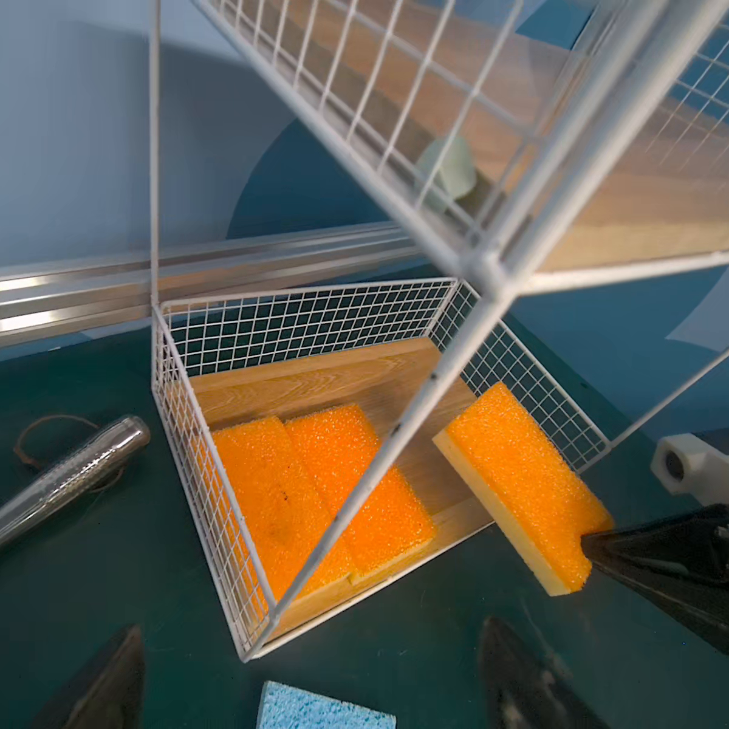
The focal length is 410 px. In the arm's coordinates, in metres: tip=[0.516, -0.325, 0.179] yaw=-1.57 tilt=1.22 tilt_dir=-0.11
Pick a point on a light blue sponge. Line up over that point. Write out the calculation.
Light blue sponge: pixel (290, 707)
Where the gripper would land: (223, 723)
Error right in the image ≈ 0.033 m
Error up in the image ≈ 0.006 m
Image right, in the arm's axes = (cos(yaw), sin(yaw)) = (cos(-1.57), sin(-1.57)) = (0.001, -1.000)
Image up, in the arm's axes = (-sin(yaw), cos(yaw)) = (1.000, 0.001)
Move = error right × image right + error up × image up = 0.033 × (0.001, -1.000) + 0.006 × (1.000, 0.001) = (0.006, -0.033) m
Target = tip + move = (0.516, -0.325) + (0.006, -0.033) = (0.522, -0.358) m
Distance to move = √(0.006² + (-0.033)²) = 0.034 m
Lined up already (within 0.02 m)? 0.034 ≥ 0.02, so no
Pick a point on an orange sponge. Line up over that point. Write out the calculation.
Orange sponge: pixel (504, 457)
Where the gripper would land: (223, 723)
Error right in the image ≈ 0.152 m
Error up in the image ≈ 0.121 m
Image right, in the arm's axes = (cos(yaw), sin(yaw)) = (cos(-1.57), sin(-1.57)) = (0.001, -1.000)
Image up, in the arm's axes = (-sin(yaw), cos(yaw)) = (1.000, 0.001)
Move = error right × image right + error up × image up = 0.152 × (0.001, -1.000) + 0.121 × (1.000, 0.001) = (0.121, -0.152) m
Target = tip + move = (0.516, -0.325) + (0.121, -0.152) = (0.637, -0.477) m
Distance to move = √(0.121² + (-0.152)²) = 0.194 m
Lined up already (within 0.02 m)? 0.194 ≥ 0.02, so no
